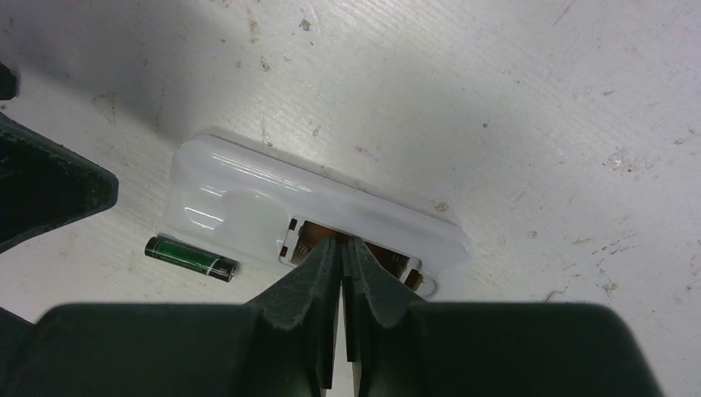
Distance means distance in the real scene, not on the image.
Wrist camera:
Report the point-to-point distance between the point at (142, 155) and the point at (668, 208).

Going straight from the point at (142, 155) to the point at (668, 208) covers 23.3cm.

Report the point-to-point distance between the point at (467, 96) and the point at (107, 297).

Going straight from the point at (467, 96) to the point at (107, 297) covers 20.9cm.

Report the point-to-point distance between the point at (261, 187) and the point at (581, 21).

Going straight from the point at (261, 187) to the point at (581, 21) covers 13.5cm.

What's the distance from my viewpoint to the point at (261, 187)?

The picture puts the point at (261, 187) at a depth of 14.4cm.

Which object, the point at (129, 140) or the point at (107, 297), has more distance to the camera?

Checking the point at (129, 140) against the point at (107, 297), the farther from the camera turns out to be the point at (107, 297).

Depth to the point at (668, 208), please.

The z-distance from the camera to the point at (668, 208) is 15.2cm.

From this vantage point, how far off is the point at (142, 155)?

The distance from the camera to the point at (142, 155) is 16.3cm.

